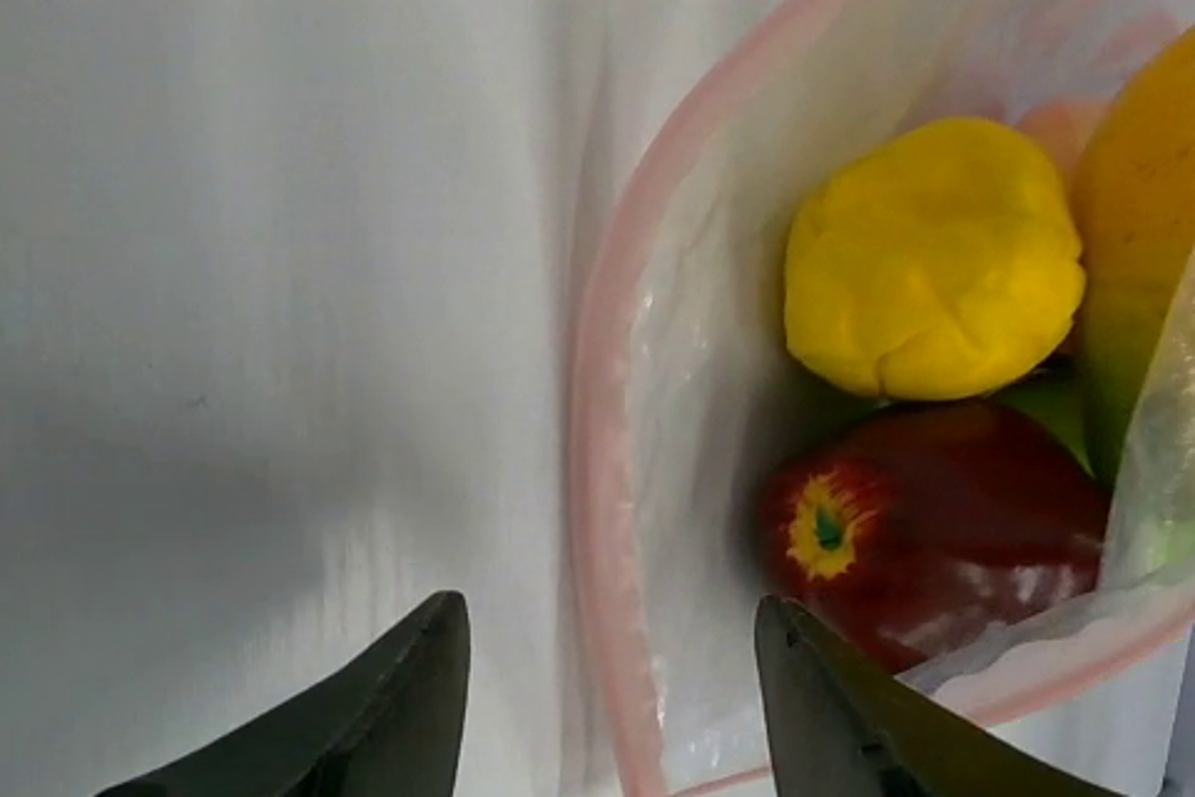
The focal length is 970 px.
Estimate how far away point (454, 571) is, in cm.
17.5
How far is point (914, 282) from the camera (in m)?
0.201
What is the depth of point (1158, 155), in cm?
19.8
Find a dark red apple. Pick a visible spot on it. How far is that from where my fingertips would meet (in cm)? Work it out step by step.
Where the fingertips would meet: pixel (618, 618), depth ≈ 14.9 cm
Dark red apple: pixel (939, 521), depth ≈ 20.3 cm
Forward = object depth − fingertip depth = 20.3 − 14.9 = 5.4 cm
Right of the fingertips ≈ 6.7 cm
Down from the fingertips ≈ -1.3 cm
Distance = √(forward² + right² + down²) = √(5.4² + 6.7² + (-1.3)²) = 8.7 cm
